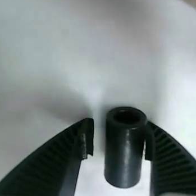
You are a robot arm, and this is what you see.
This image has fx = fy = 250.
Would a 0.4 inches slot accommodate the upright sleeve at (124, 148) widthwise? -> No.
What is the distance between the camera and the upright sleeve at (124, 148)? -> 10.7 centimetres.
